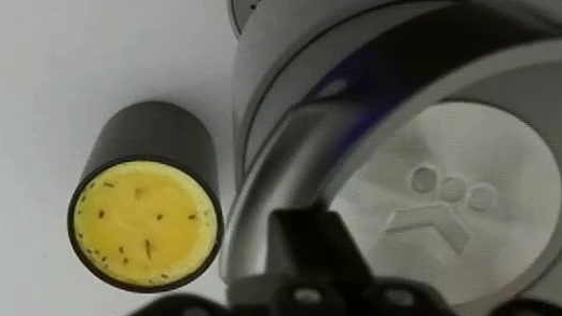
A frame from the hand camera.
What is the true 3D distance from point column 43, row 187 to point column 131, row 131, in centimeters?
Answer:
~10.7 centimeters
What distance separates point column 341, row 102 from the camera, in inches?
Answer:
~7.6 inches
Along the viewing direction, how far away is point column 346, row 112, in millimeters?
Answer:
~189 millimeters
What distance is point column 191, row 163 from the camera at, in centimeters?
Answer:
~46.4 centimeters
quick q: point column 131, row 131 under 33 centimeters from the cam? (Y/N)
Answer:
N
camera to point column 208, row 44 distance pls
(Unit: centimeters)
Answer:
~51.5 centimeters
